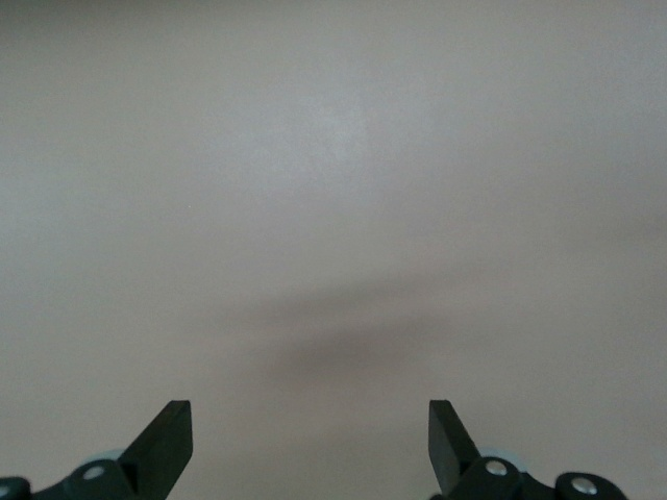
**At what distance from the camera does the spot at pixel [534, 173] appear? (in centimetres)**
56.7

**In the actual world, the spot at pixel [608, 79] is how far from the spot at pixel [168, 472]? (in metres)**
0.671

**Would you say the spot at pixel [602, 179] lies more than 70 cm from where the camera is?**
No

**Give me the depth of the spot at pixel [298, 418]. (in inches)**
24.7

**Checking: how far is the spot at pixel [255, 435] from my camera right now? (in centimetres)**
63.3

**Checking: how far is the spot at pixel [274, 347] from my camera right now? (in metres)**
0.610

